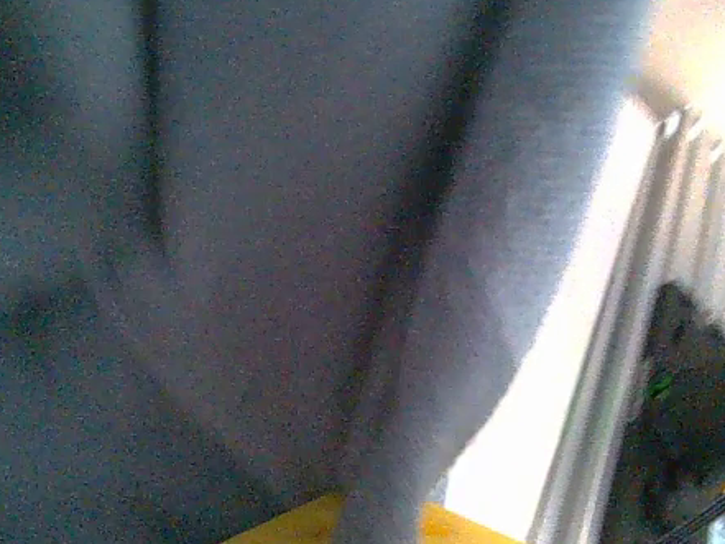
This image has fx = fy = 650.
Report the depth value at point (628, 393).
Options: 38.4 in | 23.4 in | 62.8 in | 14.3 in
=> 14.3 in
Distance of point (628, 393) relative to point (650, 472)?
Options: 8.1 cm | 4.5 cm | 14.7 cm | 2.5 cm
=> 4.5 cm
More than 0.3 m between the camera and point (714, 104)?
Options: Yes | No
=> Yes
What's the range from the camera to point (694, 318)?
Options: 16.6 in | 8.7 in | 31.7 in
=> 16.6 in
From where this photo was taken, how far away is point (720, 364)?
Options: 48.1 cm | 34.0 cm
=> 34.0 cm
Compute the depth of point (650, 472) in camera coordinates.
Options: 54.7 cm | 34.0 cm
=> 34.0 cm
